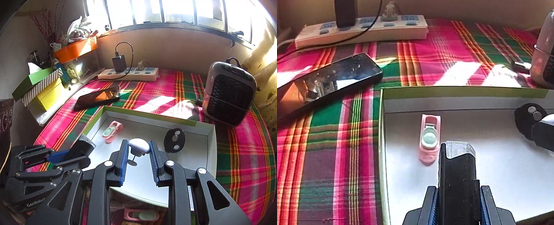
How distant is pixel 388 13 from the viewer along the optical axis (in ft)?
1.221

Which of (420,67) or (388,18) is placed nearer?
(420,67)

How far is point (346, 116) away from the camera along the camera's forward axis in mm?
230

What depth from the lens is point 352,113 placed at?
0.234 m

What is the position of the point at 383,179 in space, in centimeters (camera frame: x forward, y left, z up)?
(14.8, 2.5, -4.9)

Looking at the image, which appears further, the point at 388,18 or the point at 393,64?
the point at 388,18

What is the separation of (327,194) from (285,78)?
0.724 feet

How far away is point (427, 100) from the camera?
0.736ft

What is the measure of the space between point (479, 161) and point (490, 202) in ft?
0.338

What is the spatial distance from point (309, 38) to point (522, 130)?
38.0 cm

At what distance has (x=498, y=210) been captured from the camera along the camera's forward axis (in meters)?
0.085

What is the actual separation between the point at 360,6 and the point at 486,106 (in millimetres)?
406

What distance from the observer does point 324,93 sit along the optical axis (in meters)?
0.243

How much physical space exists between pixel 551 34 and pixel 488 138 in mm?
183

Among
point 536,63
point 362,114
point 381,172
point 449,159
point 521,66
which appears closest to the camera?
point 449,159

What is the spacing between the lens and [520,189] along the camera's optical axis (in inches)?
6.61

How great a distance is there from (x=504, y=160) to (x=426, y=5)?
42.3 cm

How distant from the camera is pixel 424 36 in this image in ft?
1.220

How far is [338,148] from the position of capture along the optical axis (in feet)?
0.655

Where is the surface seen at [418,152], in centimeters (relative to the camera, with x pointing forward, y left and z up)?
(19.6, -0.3, -3.8)

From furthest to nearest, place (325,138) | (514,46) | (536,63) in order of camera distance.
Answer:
(514,46) > (536,63) > (325,138)

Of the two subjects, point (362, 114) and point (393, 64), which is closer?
point (362, 114)

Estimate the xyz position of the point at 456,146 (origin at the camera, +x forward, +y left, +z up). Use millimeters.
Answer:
(115, -23, -19)
